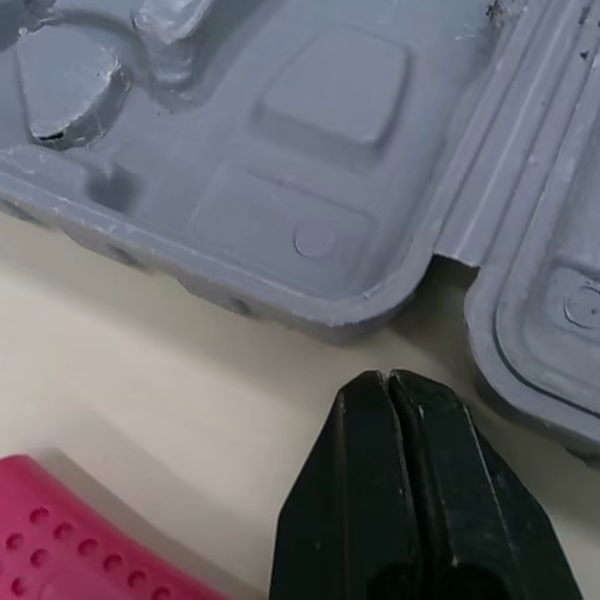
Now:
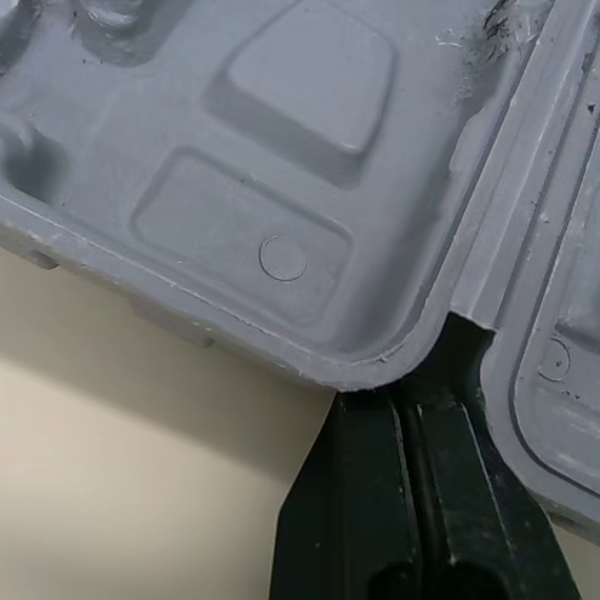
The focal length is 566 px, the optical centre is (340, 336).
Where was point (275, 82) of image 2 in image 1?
[301, 99]
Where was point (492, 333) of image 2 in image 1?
[477, 269]
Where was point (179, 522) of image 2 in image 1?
[233, 464]
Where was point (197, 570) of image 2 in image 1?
[248, 505]
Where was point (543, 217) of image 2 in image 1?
[531, 160]
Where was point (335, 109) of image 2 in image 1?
[353, 111]
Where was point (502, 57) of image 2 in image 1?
[499, 33]
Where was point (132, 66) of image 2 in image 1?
[192, 110]
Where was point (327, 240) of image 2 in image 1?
[352, 221]
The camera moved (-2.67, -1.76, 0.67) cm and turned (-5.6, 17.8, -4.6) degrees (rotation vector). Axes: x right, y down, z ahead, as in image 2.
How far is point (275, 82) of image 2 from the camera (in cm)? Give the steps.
Same point in image 1: (301, 99)
Lens distortion: small
With the camera's turn undone = (301, 99) rotated by (5.6, -17.8, 4.6) degrees = (132, 1)
Disparity in x = 132 - 275 = -143 px
Pixels from centre = 132 - 340 = -208 px
Depth = (focal length · move right - pixels from centre · move ahead) / disparity = (566 · (-2.67) - (-208) · 0.67) / (-143) = (-1511.22 - (-139.36)) / (-143) = -1371.86 / (-143) = 9.6 cm
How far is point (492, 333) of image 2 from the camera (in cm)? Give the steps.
Same point in image 1: (477, 269)
Lens distortion: small
With the camera's turn undone = (477, 269) rotated by (5.6, -17.8, 4.6) degrees = (306, 218)
Disparity in x = 306 - 492 = -186 px
Pixels from centre = 306 - 340 = -34 px
Depth = (focal length · move right - pixels from centre · move ahead) / disparity = (566 · (-2.67) - (-34) · 0.67) / (-186) = (-1511.22 - (-22.78)) / (-186) = -1488.44 / (-186) = 8.0 cm
